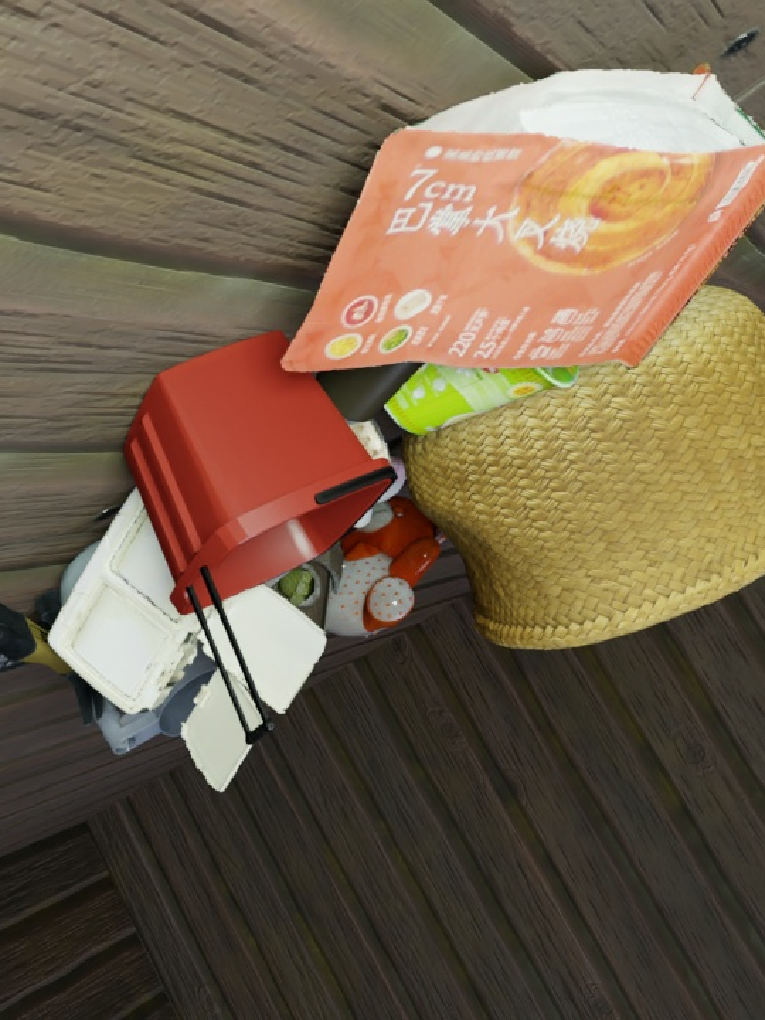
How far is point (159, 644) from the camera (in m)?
0.859
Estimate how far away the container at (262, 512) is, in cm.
75.6
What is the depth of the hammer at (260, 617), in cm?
131.9
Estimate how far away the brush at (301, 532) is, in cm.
98.4
